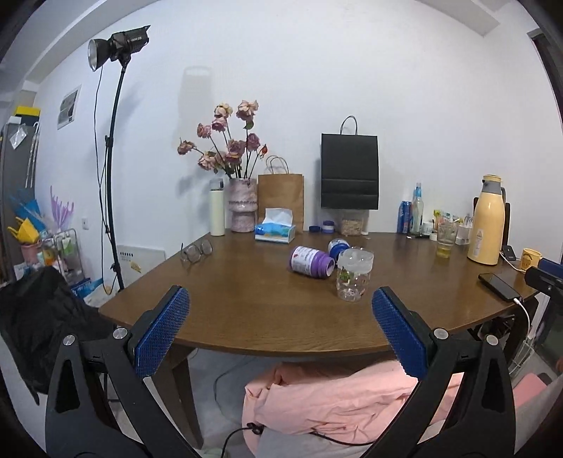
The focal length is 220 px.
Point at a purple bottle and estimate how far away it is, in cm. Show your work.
Position in the image: (313, 263)
Endpoints: (308, 275), (315, 249)
Size in pixels = sqrt((315 - 308)**2 + (275 - 249)**2) = 27 px
Actual size ~ 6.3 cm
Depth = focal length * actual size / size in pixels = 220 * 6.3 / 27 = 51.3 cm
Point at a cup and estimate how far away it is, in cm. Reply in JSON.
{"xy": [446, 229], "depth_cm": 59.3}
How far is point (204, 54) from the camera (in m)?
0.891
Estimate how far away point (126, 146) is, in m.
1.008
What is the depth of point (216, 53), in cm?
88.8
